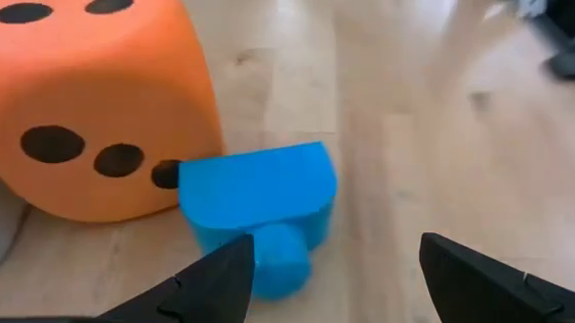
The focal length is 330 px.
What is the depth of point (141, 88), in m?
0.120
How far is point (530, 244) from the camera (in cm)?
16.4
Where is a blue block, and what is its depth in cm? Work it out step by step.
Location: (260, 193)
Endpoints: (252, 152), (274, 299)
Size in pixels = sqrt((274 - 252)^2 + (299 - 152)^2) = 149 px
Physical size ≈ 6.3 cm
Distance from the camera = focal length * physical size / size in pixels = 330 * 6.3 / 149 = 14.0 cm
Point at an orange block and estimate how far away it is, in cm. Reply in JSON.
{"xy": [97, 108], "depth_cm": 11.8}
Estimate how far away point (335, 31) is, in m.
0.302
